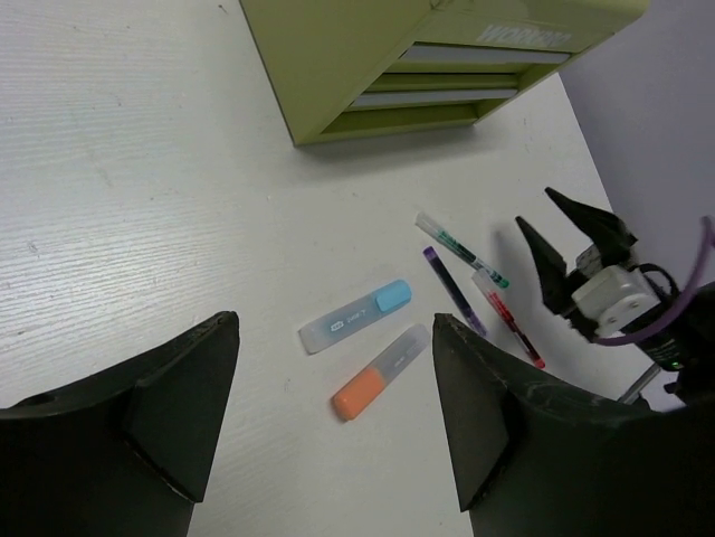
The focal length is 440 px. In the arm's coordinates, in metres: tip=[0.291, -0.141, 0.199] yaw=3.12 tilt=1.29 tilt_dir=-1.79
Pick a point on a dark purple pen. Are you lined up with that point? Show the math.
Dark purple pen: pixel (430, 254)
Where the gripper would land if lowered straight down: (186, 372)
Offset right in the picture ≈ 0.223 m
Offset up in the picture ≈ 0.133 m
Picture right, in the arm's axes = (cos(yaw), sin(yaw)) = (cos(3.12), sin(3.12)) = (-1.000, 0.022)
Picture up, in the arm's axes = (-sin(yaw), cos(yaw)) = (-0.022, -1.000)
Move = offset right * picture right + offset up * picture up = 0.223 * (-1.000, 0.022) + 0.133 * (-0.022, -1.000) = (-0.226, -0.128) m
Goal = tip + move = (0.291, -0.141) + (-0.226, -0.128) = (0.065, -0.269) m
Length of the move = sqrt((-0.226)^2 + (-0.128)^2) = 0.260 m
Lined up (within 0.02 m)? 0.260 >= 0.02, so no
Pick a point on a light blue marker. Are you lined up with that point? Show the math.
Light blue marker: pixel (333, 327)
Where the gripper would land if lowered straight down: (186, 372)
Offset right in the picture ≈ 0.108 m
Offset up in the picture ≈ 0.042 m
Picture right, in the arm's axes = (cos(yaw), sin(yaw)) = (cos(3.12), sin(3.12)) = (-1.000, 0.022)
Picture up, in the arm's axes = (-sin(yaw), cos(yaw)) = (-0.022, -1.000)
Move = offset right * picture right + offset up * picture up = 0.108 * (-1.000, 0.022) + 0.042 * (-0.022, -1.000) = (-0.109, -0.040) m
Goal = tip + move = (0.291, -0.141) + (-0.109, -0.040) = (0.182, -0.181) m
Length of the move = sqrt((-0.109)^2 + (-0.040)^2) = 0.116 m
Lined up (within 0.02 m)? 0.116 >= 0.02, so no
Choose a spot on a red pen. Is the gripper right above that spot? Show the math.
Red pen: pixel (487, 288)
Where the gripper would land if lowered straight down: (186, 372)
Offset right in the picture ≈ 0.313 m
Offset up in the picture ≈ 0.115 m
Picture right, in the arm's axes = (cos(yaw), sin(yaw)) = (cos(3.12), sin(3.12)) = (-1.000, 0.022)
Picture up, in the arm's axes = (-sin(yaw), cos(yaw)) = (-0.022, -1.000)
Move = offset right * picture right + offset up * picture up = 0.313 * (-1.000, 0.022) + 0.115 * (-0.022, -1.000) = (-0.316, -0.108) m
Goal = tip + move = (0.291, -0.141) + (-0.316, -0.108) = (-0.025, -0.249) m
Length of the move = sqrt((-0.316)^2 + (-0.108)^2) = 0.334 m
Lined up (within 0.02 m)? 0.334 >= 0.02, so no
